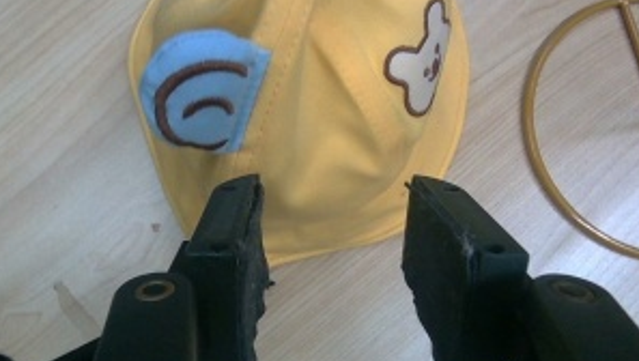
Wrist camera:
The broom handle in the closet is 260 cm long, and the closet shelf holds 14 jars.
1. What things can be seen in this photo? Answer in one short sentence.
A yellow hat with patches, part of a thin curved gold-brown object, and two dark gripper fingers are seen over a light wood-grain surface.
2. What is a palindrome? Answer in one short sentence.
A palindrome is a word or phrase that reads the same backwards as forwards.
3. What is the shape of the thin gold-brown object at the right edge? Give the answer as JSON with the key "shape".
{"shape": "curved"}
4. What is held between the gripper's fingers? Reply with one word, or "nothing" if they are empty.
Nothing
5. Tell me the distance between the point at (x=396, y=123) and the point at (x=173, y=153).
About 0.12 m, straight-line.
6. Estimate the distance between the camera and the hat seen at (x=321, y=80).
Roughly 0.18 m.
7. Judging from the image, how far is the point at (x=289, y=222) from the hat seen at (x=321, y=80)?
About 0.07 m apart.
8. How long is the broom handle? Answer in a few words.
260 cm long
